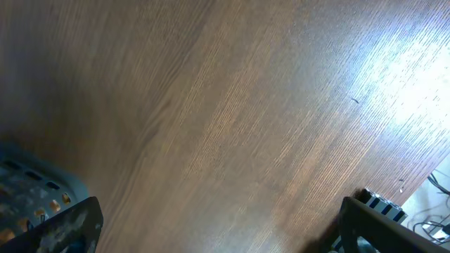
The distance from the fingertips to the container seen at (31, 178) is 382 mm.
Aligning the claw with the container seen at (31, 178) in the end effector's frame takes 290 mm left and 143 mm down.
